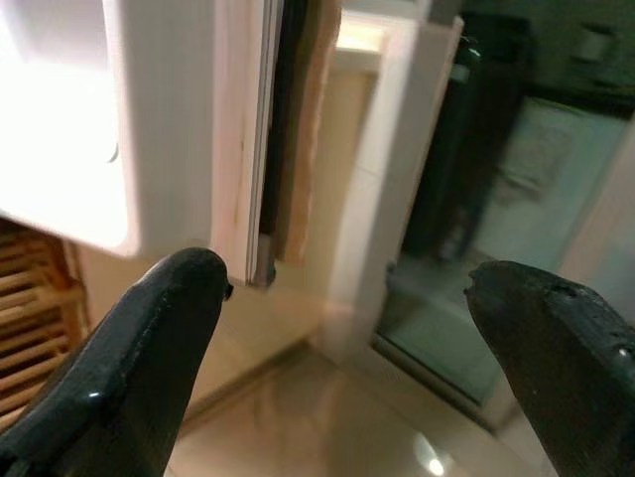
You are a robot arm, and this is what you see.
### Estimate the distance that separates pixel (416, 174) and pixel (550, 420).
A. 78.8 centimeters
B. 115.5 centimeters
A. 78.8 centimeters

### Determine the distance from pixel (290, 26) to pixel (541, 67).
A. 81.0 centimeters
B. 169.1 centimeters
A. 81.0 centimeters

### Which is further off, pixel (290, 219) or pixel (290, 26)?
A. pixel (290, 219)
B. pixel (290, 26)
A. pixel (290, 219)

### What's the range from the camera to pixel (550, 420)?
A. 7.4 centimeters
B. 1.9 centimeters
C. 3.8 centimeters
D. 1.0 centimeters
A. 7.4 centimeters

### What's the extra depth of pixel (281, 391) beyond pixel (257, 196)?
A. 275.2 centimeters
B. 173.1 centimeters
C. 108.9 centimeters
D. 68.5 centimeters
D. 68.5 centimeters

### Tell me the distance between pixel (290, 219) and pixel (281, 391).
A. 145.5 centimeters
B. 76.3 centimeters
B. 76.3 centimeters

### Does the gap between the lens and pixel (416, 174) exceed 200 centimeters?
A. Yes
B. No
B. No

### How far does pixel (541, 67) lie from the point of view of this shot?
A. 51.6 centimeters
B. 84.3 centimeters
B. 84.3 centimeters

